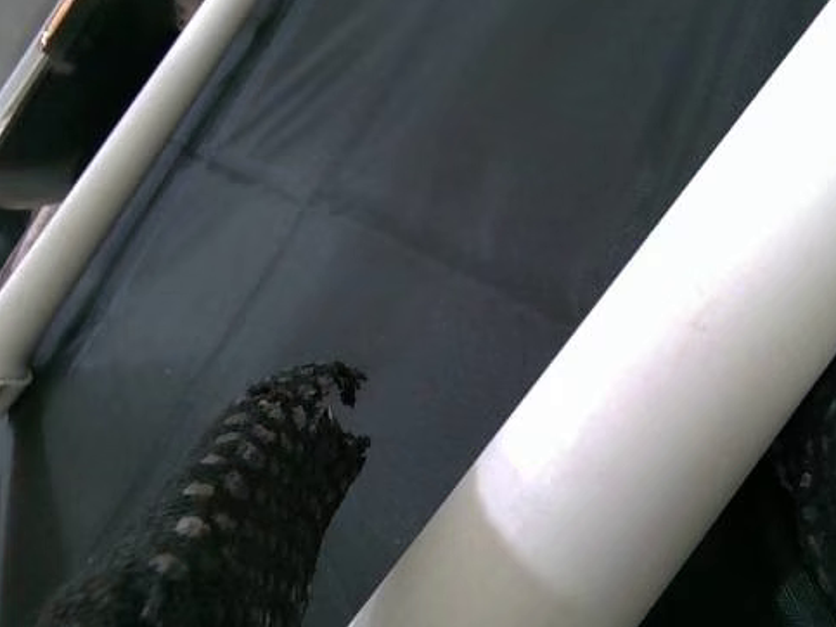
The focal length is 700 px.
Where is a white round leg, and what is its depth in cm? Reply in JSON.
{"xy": [686, 369], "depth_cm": 8.3}
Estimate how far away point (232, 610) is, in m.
0.062
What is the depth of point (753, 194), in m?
0.088
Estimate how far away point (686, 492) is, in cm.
8.1
